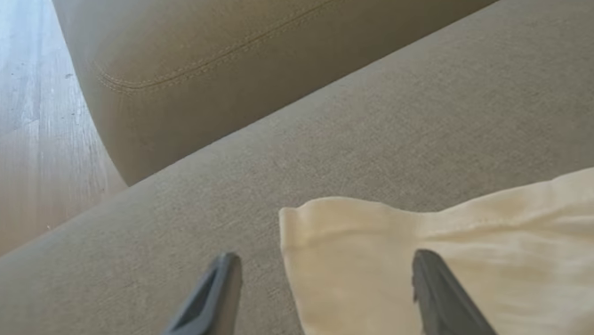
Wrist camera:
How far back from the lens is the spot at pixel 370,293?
15.1 centimetres
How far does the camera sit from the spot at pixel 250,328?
16.3 centimetres
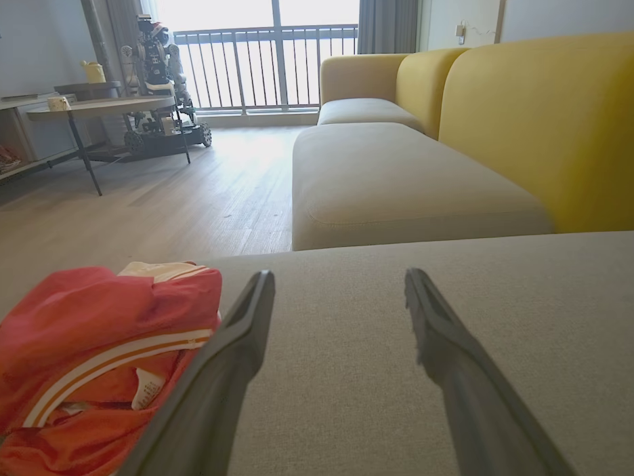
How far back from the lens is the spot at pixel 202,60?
310.6 centimetres
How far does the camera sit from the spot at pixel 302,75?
312.0 centimetres
